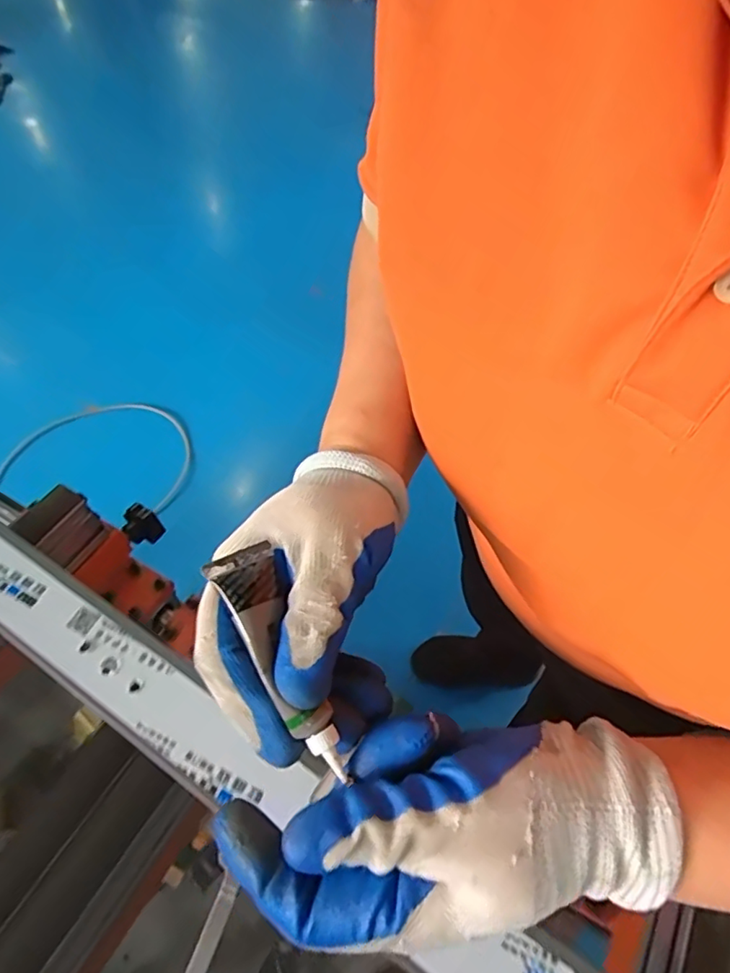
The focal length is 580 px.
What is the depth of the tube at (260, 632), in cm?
22.8
